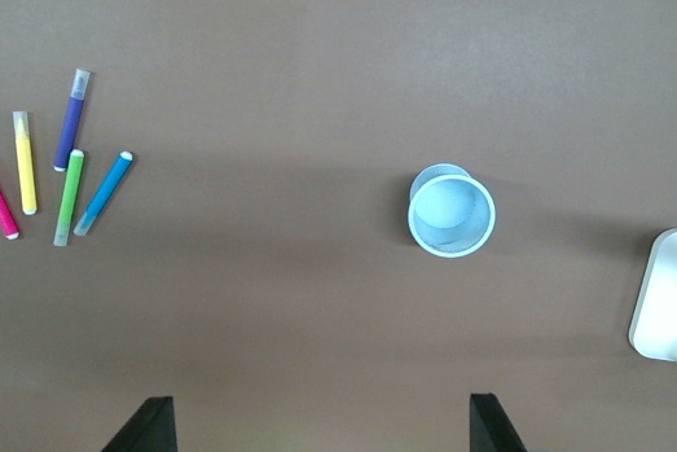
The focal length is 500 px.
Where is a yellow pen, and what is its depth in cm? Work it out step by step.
Location: (21, 117)
Edges: (20, 111), (30, 214)
Apparent span = sqrt((30 - 20)**2 + (214 - 111)**2) = 103 px
True span ~ 13.1 cm
Distance = focal length * true span / apparent span = 500 * 13.1 / 103 = 63.6 cm
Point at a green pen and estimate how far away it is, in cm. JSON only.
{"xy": [75, 158], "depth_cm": 62.5}
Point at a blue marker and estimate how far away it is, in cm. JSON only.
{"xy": [122, 165], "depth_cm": 62.3}
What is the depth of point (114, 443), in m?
0.121
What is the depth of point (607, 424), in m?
0.669
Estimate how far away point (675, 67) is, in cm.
56.1
